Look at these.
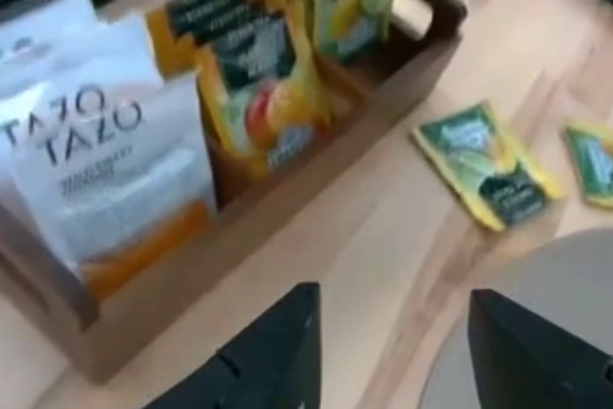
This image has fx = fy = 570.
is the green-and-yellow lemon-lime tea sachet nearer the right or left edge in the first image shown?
Right.
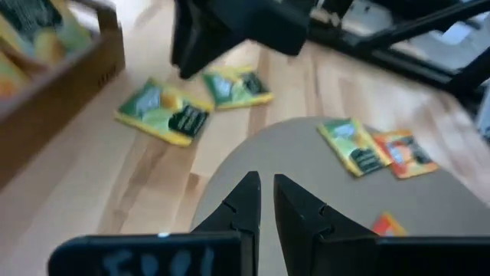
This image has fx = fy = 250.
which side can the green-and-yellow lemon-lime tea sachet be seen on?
Left.
